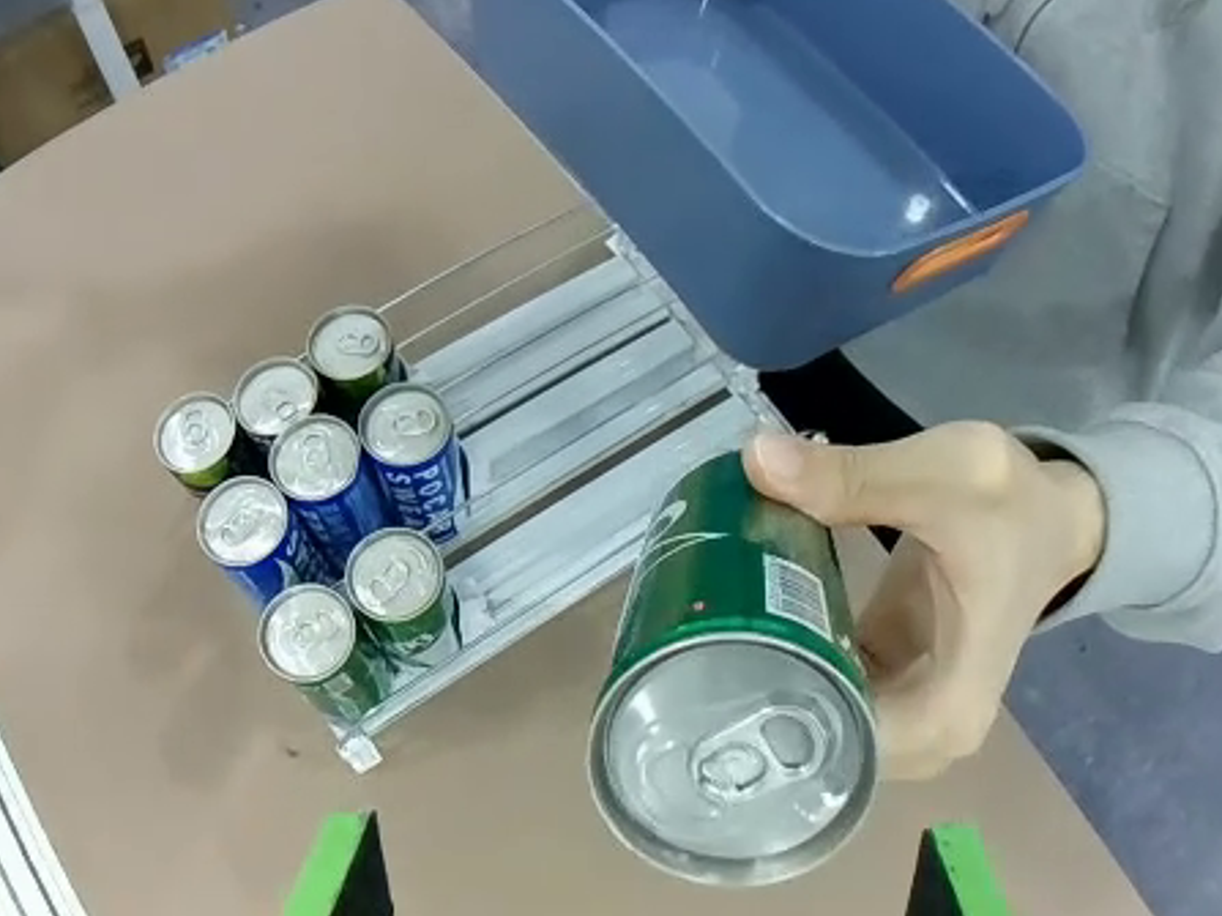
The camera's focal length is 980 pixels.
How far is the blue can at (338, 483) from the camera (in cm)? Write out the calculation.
Actual size ≈ 4.4 cm
Opposite edges: (296, 512), (362, 468)
Size in pixels = √((362 − 296)² + (512 − 468)²) = 79 px
Depth = focal length × actual size ÷ size in pixels = 980 × 4.4 ÷ 79 = 54.6 cm
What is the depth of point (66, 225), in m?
0.722
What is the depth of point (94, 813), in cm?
57.8
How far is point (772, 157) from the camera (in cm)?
48.2
